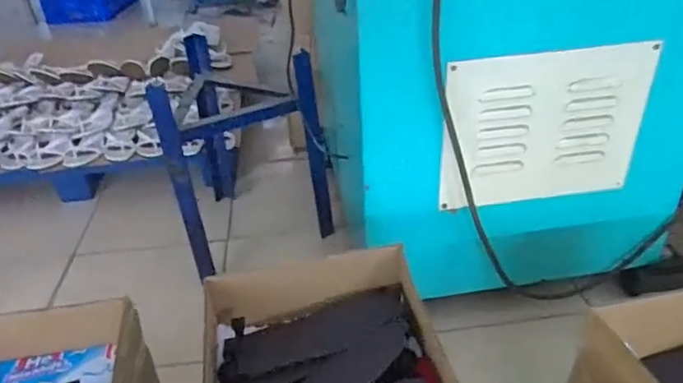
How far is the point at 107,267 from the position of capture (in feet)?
4.701

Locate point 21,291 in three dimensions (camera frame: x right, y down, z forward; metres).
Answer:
(-0.886, 0.277, 1.501)

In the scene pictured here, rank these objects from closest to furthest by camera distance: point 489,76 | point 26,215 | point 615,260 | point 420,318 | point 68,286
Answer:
point 420,318, point 489,76, point 615,260, point 68,286, point 26,215

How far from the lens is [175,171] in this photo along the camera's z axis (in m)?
1.137

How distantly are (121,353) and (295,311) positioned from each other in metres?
0.240

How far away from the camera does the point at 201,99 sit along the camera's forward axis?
137.1 centimetres

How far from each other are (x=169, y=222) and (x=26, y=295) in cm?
43.4

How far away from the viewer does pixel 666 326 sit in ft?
2.454

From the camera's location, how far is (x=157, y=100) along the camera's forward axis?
1.063 meters

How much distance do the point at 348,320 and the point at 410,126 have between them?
1.069ft

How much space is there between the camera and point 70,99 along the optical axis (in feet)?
5.601

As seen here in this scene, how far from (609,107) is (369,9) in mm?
451

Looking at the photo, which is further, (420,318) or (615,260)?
(615,260)

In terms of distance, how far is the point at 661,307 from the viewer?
758mm

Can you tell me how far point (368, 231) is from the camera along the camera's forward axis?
956 millimetres

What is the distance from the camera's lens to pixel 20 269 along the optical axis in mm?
1505

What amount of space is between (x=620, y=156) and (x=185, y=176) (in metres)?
0.850

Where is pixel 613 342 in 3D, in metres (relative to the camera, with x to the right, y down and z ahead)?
(0.334, 0.185, 0.664)

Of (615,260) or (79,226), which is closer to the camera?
(615,260)

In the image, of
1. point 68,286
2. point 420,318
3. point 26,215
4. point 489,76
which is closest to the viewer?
point 420,318

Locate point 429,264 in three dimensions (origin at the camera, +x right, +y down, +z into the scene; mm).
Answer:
(164, 135, 1003)

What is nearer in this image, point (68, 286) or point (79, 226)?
point (68, 286)

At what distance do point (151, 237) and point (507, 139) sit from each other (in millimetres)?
1044
